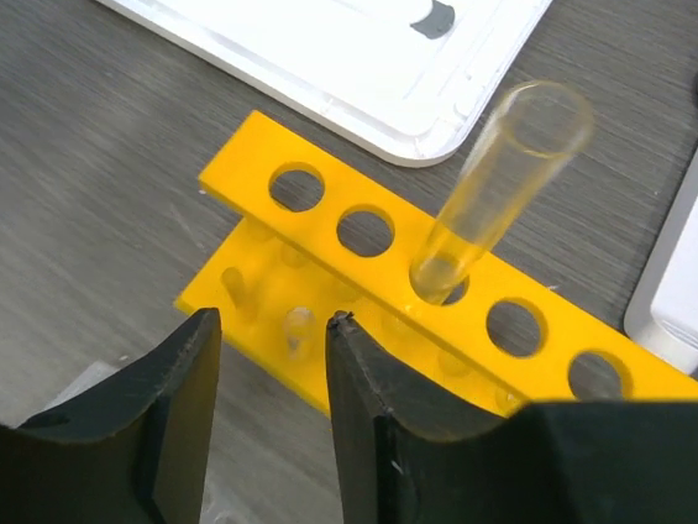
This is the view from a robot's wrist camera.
the yellow test-tube rack at (257,152) distance from lens: 210 millimetres
point (269,73) distance from lens: 325 millimetres
point (662,312) distance from lens: 280 millimetres
